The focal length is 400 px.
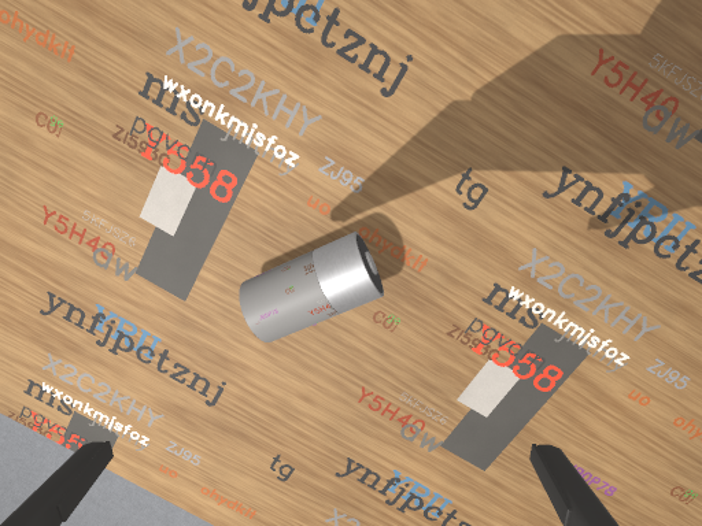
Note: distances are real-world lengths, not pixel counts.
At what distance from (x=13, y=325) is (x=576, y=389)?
1.048ft

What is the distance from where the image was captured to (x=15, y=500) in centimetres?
147.6

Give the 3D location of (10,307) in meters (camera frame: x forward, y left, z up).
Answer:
(0.228, 0.196, -0.026)

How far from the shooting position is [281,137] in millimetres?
190

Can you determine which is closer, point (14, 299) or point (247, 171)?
point (247, 171)

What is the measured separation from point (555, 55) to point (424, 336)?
14.3 centimetres

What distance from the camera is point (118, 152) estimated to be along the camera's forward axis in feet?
0.65

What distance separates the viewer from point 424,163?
0.19 m

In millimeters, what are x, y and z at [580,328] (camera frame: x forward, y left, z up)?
(202, -117, -33)

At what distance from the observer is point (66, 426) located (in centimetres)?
24.8

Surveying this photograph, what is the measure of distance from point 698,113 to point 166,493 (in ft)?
1.16

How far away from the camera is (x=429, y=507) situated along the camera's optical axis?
0.24 m

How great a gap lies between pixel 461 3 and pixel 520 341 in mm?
162

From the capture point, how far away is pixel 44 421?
0.25 metres

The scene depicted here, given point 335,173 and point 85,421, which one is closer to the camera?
point 335,173

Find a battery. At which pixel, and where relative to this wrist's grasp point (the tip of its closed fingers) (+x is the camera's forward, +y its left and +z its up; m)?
[310,288], offset (0.075, 0.010, 0.036)

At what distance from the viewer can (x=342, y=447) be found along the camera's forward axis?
23.5cm

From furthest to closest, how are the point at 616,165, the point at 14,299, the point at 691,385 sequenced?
the point at 14,299 > the point at 691,385 > the point at 616,165
